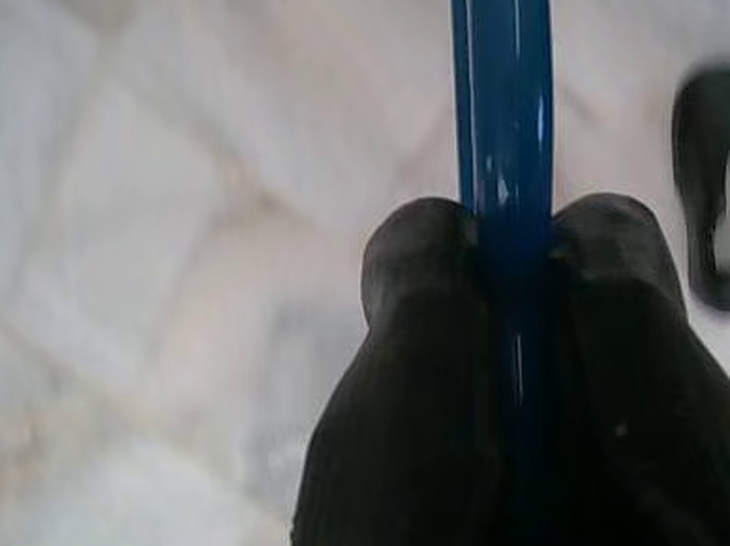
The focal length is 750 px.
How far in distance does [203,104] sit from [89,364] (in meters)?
0.266

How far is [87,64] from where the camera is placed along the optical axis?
0.644m

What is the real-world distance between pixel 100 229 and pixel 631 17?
477mm

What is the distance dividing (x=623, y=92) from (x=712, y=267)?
0.473 feet

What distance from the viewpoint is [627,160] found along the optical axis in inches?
21.31

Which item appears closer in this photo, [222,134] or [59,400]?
[222,134]

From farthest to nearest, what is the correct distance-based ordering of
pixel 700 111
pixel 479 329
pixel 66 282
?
pixel 66 282 > pixel 700 111 > pixel 479 329

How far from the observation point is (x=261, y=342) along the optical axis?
0.661 m

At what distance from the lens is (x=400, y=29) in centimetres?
56.4

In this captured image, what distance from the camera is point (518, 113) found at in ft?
0.282

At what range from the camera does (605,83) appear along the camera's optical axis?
1.751 feet

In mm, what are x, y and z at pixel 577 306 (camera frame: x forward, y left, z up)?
(70, -20, -3)

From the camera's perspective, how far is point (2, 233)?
0.706 m

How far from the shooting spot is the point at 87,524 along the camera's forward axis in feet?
2.456

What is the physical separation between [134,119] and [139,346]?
0.657ft

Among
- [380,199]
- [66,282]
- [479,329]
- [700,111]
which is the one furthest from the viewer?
[66,282]

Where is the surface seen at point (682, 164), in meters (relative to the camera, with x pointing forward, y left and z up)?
(0.515, -0.230, 0.078)

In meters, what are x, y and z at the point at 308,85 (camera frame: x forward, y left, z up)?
(0.594, 0.044, 0.149)

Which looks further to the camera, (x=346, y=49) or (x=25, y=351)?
(x=25, y=351)

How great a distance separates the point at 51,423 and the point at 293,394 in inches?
9.48

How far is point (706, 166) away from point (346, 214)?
0.914ft

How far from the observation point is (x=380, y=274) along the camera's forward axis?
0.316 ft

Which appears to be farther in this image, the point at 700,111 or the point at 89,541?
the point at 89,541
